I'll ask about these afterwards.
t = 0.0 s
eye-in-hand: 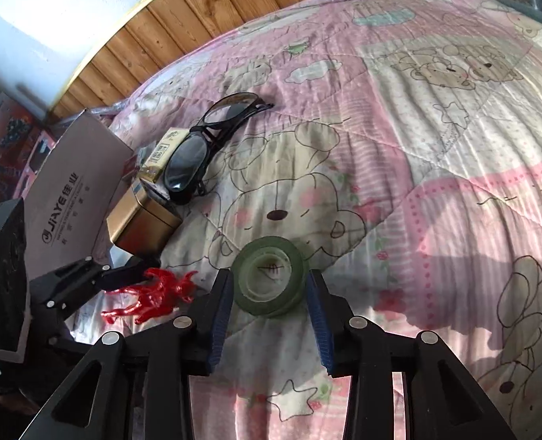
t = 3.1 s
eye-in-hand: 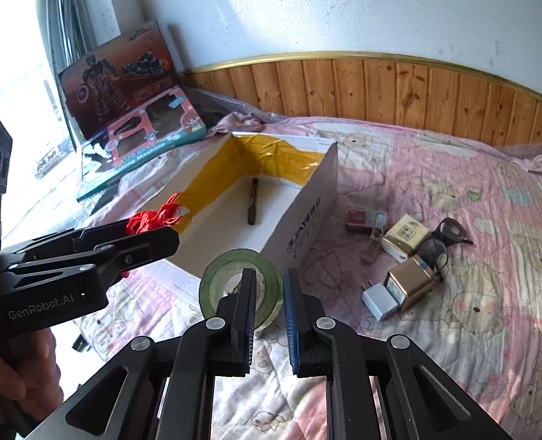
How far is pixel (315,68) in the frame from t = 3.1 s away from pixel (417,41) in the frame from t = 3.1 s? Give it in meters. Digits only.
0.316

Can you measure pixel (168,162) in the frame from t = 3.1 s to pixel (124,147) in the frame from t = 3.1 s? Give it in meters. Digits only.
0.214

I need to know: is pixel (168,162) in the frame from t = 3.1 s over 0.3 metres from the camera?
Yep

